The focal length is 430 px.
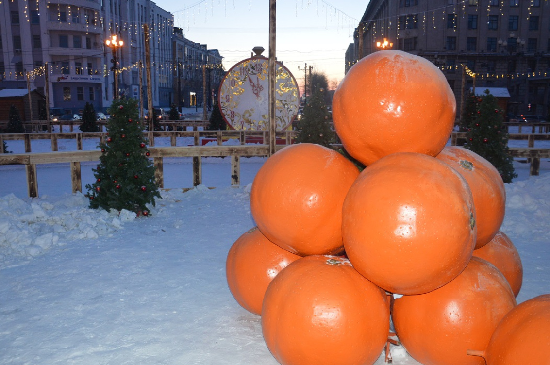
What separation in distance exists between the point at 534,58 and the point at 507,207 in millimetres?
56715

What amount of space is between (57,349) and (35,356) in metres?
0.15

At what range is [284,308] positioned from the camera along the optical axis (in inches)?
117

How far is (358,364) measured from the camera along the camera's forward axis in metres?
2.89

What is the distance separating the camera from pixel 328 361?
2842 mm

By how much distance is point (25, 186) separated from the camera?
11.7 m

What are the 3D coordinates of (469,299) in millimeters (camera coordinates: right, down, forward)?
(1342, 805, 2939)

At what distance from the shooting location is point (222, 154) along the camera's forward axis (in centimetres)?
1034

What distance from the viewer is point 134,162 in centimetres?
786

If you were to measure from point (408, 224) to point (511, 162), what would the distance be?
32.6 feet

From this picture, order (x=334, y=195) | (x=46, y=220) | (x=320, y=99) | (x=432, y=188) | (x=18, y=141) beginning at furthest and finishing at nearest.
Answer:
(x=18, y=141) > (x=320, y=99) > (x=46, y=220) > (x=334, y=195) > (x=432, y=188)

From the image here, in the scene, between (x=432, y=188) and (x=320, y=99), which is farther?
(x=320, y=99)

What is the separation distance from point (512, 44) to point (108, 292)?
51728 mm

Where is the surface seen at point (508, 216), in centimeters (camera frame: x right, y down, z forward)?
(394, 58, 720)

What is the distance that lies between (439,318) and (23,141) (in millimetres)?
24253

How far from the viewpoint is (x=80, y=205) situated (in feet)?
26.2

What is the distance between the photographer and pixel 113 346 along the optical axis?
11.3ft

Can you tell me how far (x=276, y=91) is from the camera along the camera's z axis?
1580 centimetres

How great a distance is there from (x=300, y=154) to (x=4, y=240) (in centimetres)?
461

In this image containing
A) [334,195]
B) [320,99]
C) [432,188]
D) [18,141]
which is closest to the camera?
[432,188]

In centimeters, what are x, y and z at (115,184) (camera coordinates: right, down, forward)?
(-282, 4, 763)

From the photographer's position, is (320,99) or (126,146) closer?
(126,146)
